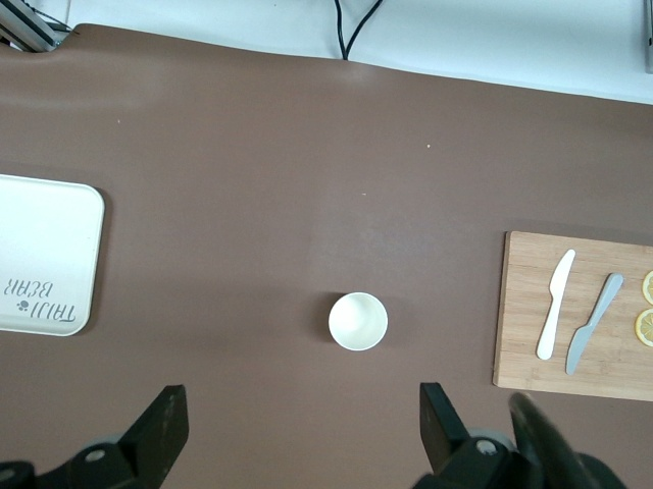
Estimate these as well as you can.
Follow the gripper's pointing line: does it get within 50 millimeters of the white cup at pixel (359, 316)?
no

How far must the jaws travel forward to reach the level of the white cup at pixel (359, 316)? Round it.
41 centimeters

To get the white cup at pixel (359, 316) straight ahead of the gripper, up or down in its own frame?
down

